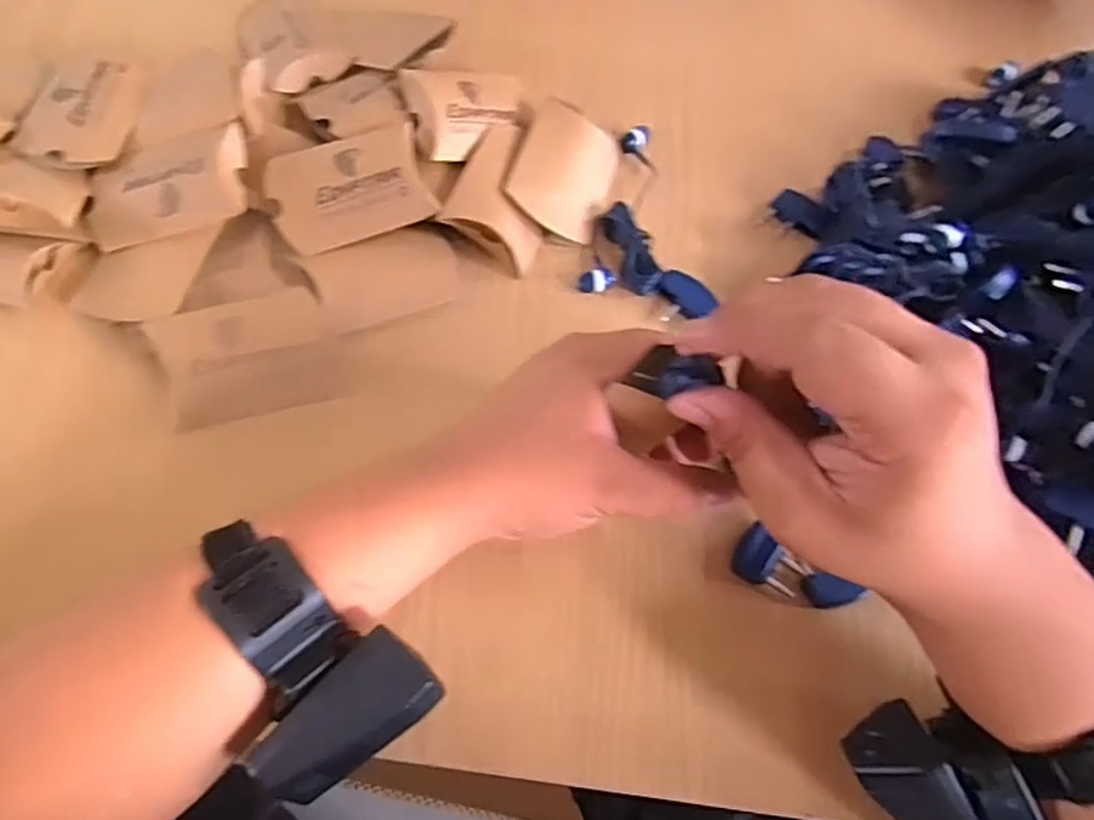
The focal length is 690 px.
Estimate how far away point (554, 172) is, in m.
0.404
